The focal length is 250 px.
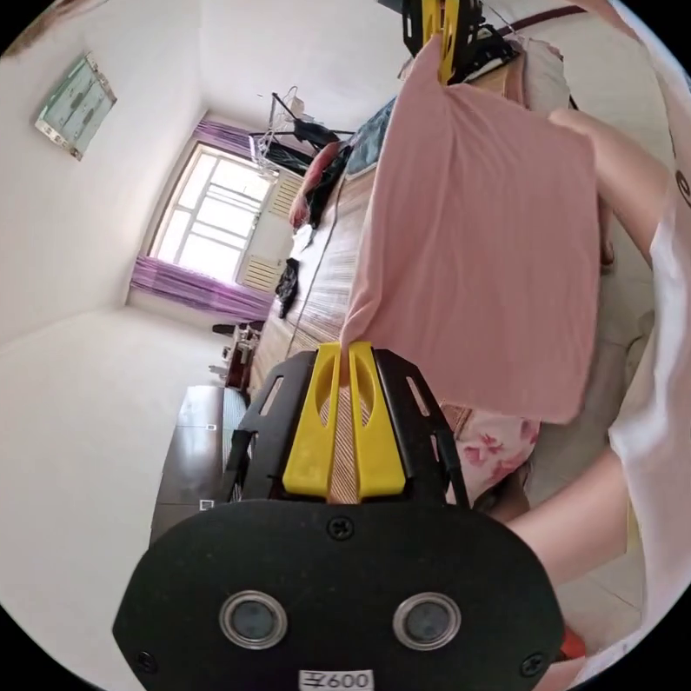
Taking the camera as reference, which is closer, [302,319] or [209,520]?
[209,520]

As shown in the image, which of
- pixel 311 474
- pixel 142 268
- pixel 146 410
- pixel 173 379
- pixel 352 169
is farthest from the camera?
pixel 142 268

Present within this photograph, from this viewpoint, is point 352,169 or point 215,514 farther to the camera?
point 352,169

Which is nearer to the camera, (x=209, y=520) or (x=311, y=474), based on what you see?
(x=209, y=520)

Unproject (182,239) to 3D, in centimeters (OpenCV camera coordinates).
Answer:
(-329.4, -214.2, 405.2)

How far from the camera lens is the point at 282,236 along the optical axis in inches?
186.11

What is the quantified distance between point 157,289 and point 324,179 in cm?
421.7

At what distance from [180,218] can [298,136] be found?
3.01 metres

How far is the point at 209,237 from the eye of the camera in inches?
168.93

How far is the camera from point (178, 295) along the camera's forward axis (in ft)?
13.47

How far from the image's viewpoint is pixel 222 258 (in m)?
4.51

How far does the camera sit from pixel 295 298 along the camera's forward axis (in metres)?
1.81

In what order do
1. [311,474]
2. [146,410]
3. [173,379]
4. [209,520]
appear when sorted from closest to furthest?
[209,520], [311,474], [146,410], [173,379]

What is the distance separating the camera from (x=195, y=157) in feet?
11.74

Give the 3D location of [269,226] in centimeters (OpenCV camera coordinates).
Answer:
(-157.8, -245.8, 457.7)

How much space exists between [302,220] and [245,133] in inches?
151.05

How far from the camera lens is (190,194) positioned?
12.621 feet

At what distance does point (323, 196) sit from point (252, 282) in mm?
3650

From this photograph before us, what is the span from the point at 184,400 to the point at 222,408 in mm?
465

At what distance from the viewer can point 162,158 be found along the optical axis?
2.80 meters

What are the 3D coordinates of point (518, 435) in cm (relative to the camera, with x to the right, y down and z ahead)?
(40.5, 21.2, 46.8)

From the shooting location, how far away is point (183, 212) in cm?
390.1

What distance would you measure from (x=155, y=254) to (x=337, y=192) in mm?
4526
